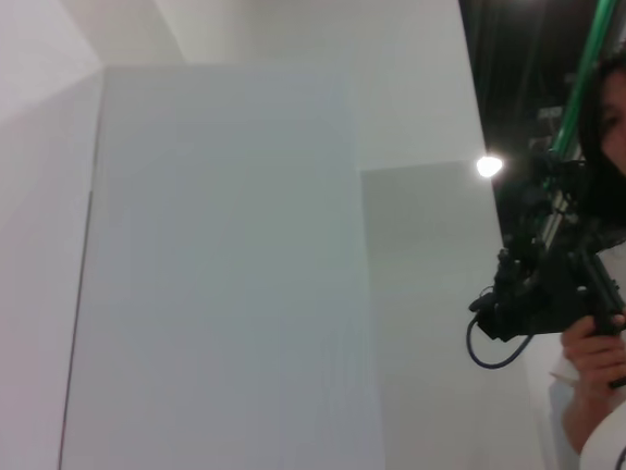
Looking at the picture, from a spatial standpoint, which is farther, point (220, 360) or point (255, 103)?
point (255, 103)

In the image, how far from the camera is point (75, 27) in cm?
95.1

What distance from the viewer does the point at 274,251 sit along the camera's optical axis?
89.2 centimetres

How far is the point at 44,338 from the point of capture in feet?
2.60

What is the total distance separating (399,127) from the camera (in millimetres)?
2053

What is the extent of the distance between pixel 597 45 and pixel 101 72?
10.431ft

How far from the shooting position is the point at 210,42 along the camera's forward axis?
178.2 cm

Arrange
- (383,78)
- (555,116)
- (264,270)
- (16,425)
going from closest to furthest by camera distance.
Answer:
(16,425), (264,270), (383,78), (555,116)

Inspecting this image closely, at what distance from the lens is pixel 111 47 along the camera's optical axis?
3.570ft

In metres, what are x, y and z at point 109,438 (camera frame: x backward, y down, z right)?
(-0.805, 0.247, -0.246)

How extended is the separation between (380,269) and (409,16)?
93.7 centimetres

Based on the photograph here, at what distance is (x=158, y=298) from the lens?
87.2 centimetres

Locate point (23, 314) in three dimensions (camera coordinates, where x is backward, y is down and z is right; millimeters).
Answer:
(-757, 91, -330)

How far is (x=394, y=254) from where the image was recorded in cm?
186.7

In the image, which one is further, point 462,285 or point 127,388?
point 462,285

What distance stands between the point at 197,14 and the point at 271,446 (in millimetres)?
1234

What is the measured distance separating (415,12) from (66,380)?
1829mm

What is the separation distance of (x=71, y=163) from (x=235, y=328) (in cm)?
31.8

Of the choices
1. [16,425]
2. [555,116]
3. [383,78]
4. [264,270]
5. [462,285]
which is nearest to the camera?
[16,425]

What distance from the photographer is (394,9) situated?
227.7 cm

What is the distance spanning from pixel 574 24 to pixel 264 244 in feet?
12.88

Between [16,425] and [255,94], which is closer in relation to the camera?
[16,425]

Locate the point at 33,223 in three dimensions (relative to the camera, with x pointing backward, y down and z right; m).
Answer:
(-0.792, -0.014, -0.334)
